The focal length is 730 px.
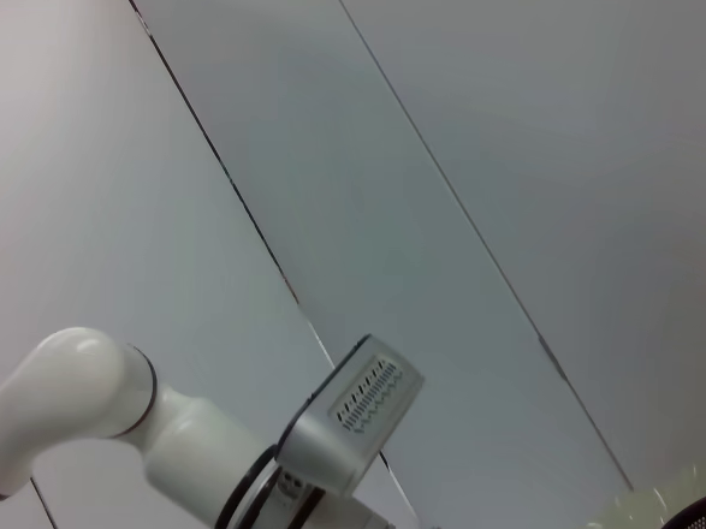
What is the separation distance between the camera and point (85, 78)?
1.036 meters

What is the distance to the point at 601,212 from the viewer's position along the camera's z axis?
1.979ft

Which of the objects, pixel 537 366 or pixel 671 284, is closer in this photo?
pixel 671 284

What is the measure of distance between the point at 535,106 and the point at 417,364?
1.244 feet

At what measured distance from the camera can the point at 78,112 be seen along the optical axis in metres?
1.012

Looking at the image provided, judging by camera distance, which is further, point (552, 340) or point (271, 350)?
point (271, 350)

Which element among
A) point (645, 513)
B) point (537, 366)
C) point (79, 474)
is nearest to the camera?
point (645, 513)

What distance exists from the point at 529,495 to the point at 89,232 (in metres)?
0.631

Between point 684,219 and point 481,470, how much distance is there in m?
0.429

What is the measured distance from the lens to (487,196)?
696 millimetres

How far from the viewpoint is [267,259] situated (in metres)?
1.063

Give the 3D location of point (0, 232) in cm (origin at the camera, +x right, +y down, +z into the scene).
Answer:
(-43.0, -3.9, 91.0)

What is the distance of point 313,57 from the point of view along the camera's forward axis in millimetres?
832

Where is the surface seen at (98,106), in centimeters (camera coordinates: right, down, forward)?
(-35.4, -22.0, 102.8)

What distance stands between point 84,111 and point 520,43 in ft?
2.140

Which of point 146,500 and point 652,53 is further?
point 146,500

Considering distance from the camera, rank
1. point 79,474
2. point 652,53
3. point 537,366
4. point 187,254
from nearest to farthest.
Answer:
point 652,53, point 537,366, point 79,474, point 187,254

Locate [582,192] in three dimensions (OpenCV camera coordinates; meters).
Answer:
(0.194, -0.060, 0.612)

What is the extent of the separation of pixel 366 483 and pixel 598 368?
44.6 centimetres

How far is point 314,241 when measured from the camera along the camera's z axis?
3.174 feet

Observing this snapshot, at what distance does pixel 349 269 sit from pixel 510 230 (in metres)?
0.287

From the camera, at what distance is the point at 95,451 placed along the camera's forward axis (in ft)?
2.865

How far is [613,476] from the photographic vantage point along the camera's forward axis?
699mm
